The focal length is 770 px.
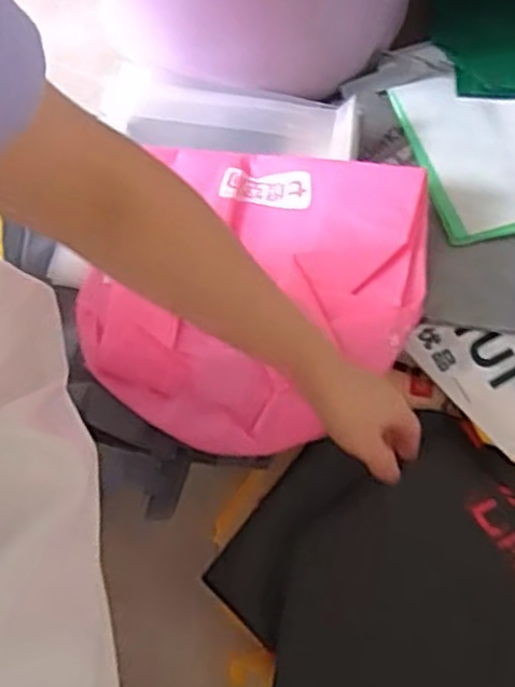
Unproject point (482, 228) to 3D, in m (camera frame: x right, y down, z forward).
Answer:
(0.214, -0.110, 0.722)

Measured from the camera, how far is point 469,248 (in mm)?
725

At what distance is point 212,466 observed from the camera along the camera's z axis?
0.735m

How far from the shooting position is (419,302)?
0.646 m

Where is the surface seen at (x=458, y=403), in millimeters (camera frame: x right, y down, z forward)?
(173, 46, 686)

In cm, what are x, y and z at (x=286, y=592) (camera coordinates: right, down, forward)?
(2.5, 18.8, 68.2)

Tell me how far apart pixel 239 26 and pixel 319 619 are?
51.6cm

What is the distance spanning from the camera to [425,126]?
2.566 feet

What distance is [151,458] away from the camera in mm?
704

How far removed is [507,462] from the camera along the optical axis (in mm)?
704

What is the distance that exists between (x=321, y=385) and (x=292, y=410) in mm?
154

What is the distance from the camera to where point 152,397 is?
2.178 ft

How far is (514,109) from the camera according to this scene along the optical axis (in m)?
0.782

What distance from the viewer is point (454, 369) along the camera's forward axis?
69.1 cm
